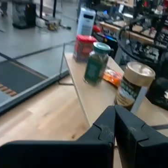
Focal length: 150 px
To be in line with the spices near (97,62), the fingertips should slide 0.7 inches left.
For the fingertips to be even with the spices near (97,62), the arm must advance 11.2 inches.
